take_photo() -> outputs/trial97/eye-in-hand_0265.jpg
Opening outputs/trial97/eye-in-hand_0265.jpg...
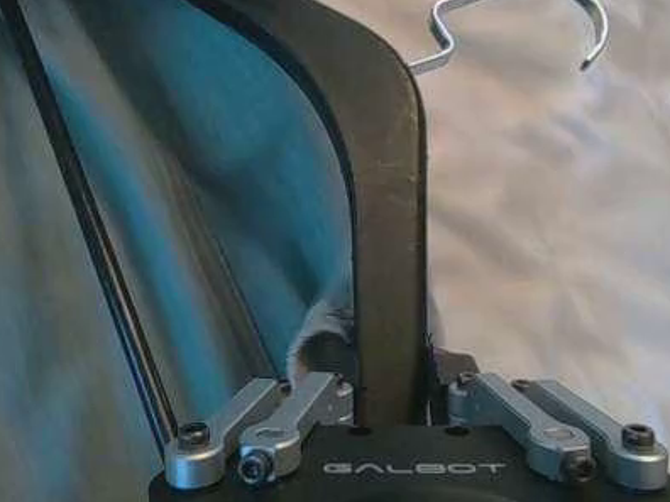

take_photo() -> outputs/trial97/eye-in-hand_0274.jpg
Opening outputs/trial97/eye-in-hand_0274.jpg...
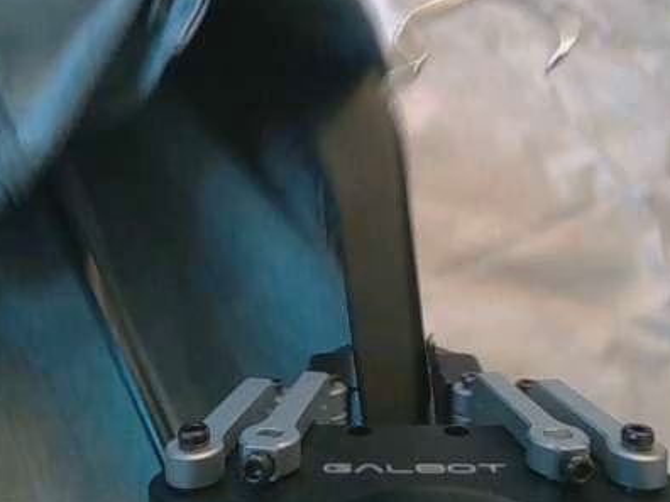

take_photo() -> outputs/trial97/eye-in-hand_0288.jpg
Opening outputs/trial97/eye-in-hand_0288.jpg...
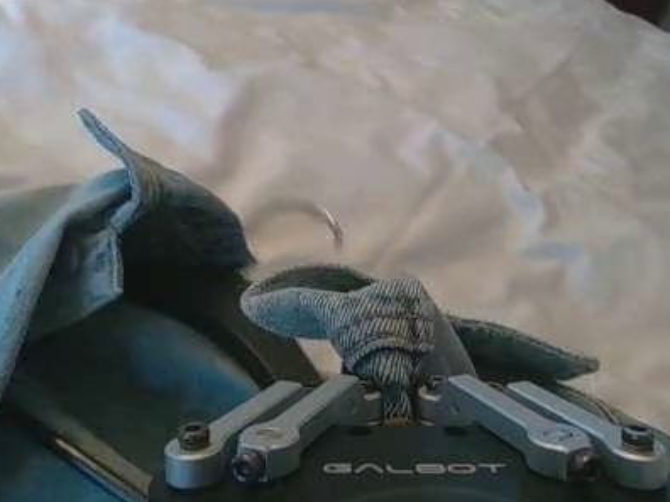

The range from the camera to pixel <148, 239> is 342 mm.
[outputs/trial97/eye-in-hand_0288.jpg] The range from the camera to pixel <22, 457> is 298 mm.
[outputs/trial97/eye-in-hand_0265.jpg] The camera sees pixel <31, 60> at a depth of 284 mm.
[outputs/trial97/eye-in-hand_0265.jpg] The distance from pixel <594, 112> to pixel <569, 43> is 65 mm.
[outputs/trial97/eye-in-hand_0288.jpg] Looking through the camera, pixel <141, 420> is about 318 mm away.
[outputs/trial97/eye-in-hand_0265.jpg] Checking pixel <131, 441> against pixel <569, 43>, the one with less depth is pixel <131, 441>.
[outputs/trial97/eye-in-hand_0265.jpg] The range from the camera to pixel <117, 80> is 300 mm.
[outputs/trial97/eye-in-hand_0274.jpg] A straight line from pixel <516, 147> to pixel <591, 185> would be 73 mm long.
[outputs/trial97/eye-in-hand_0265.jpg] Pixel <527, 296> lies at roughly 462 mm from the camera.
